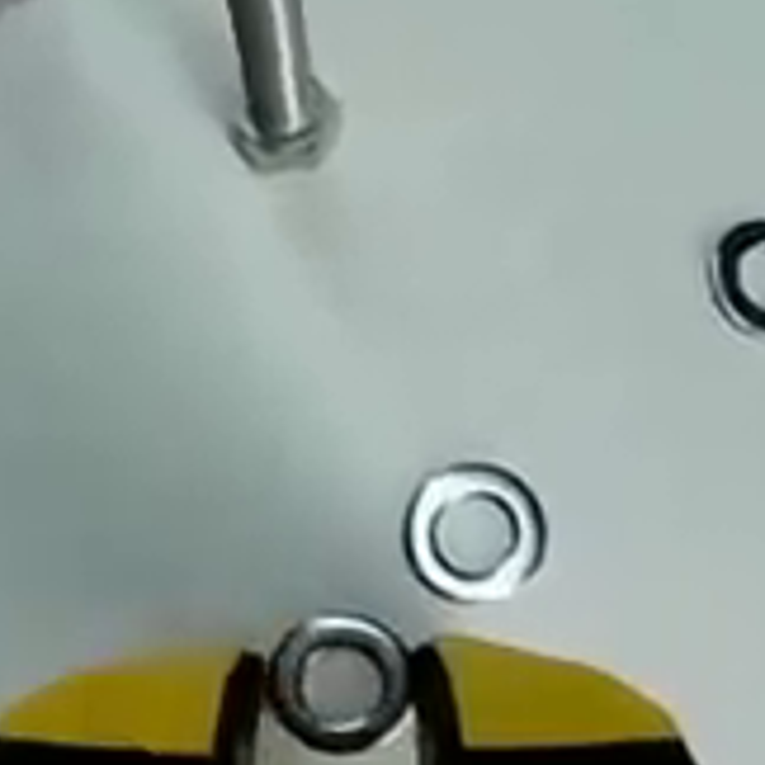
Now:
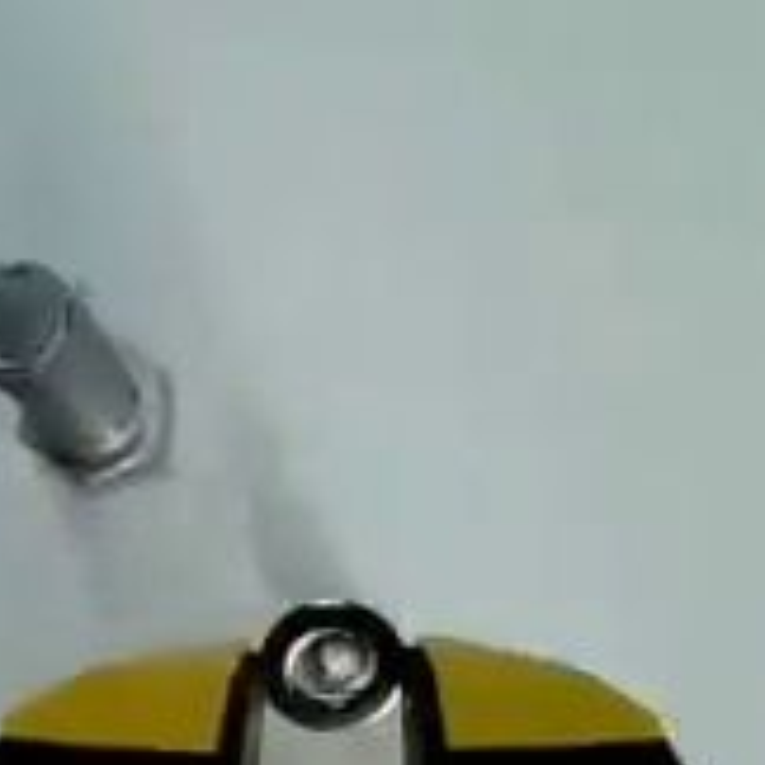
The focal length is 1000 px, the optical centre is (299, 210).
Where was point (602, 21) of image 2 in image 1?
out of view
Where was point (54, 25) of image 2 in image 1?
out of view
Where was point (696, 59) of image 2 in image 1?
out of view
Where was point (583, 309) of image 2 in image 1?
out of view
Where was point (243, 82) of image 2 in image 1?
out of view
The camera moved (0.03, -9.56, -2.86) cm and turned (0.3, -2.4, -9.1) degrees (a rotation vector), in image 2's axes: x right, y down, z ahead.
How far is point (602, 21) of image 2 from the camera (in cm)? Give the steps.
In image 1: out of view, so can't triangulate
Depth ~ 25.0 cm
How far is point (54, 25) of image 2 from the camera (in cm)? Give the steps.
In image 1: out of view, so can't triangulate
Depth ~ 25.3 cm
